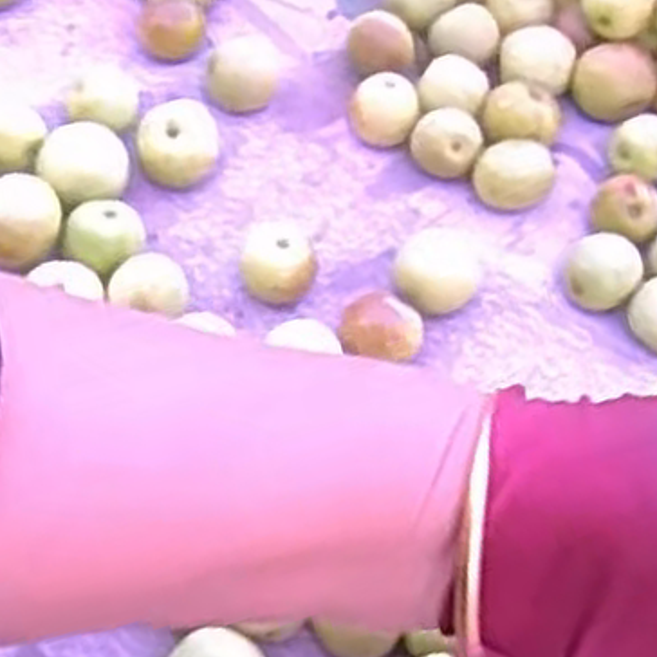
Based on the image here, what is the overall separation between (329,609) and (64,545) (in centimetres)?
6.7

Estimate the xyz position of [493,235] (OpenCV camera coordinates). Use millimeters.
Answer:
(66, -37, 498)

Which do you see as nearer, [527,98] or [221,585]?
[221,585]

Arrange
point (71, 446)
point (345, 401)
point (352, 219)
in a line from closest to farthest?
point (71, 446) → point (345, 401) → point (352, 219)

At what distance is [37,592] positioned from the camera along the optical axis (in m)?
0.261

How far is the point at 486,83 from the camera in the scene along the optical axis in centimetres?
52.0

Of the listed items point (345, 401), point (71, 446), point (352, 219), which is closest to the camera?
point (71, 446)

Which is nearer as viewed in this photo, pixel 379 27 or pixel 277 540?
pixel 277 540

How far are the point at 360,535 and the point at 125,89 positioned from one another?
27.8 centimetres

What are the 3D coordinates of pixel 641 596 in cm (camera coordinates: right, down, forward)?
(6.6, 5.7, 26.9)

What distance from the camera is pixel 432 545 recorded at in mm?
279

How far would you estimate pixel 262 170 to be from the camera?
1.670 feet

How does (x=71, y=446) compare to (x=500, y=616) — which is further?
(x=500, y=616)

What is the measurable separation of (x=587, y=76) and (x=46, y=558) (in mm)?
348

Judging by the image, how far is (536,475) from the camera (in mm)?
266

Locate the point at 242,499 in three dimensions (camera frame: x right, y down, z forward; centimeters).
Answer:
(-1.8, 3.5, 26.6)

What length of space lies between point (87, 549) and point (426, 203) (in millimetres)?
278

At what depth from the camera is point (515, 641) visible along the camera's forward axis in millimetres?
285

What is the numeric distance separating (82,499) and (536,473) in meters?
0.094

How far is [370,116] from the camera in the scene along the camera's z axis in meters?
0.516

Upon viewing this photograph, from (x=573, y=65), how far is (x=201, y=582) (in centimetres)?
32.9

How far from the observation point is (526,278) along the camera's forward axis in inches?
19.32

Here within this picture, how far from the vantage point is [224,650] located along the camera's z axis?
1.304 ft
